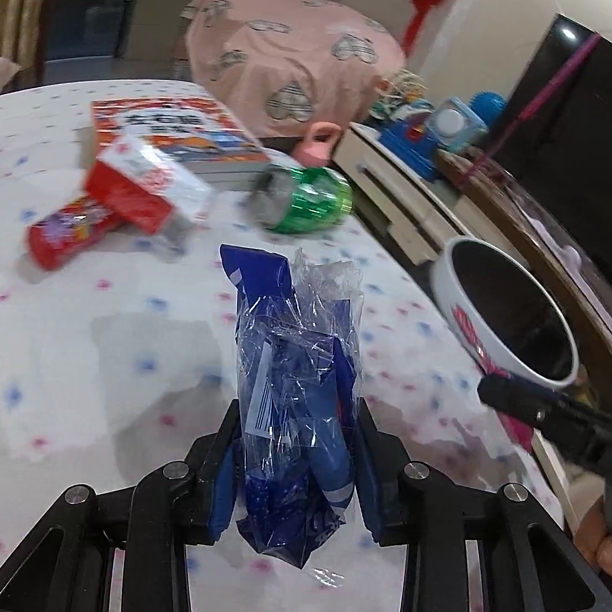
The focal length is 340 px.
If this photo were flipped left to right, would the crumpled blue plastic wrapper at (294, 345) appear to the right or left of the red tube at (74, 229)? left
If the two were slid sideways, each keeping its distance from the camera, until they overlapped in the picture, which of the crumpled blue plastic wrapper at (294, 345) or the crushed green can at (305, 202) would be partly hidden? the crushed green can
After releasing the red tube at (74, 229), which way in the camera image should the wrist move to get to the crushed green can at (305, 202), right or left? right
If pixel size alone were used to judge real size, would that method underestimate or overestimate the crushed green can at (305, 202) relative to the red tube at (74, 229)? underestimate
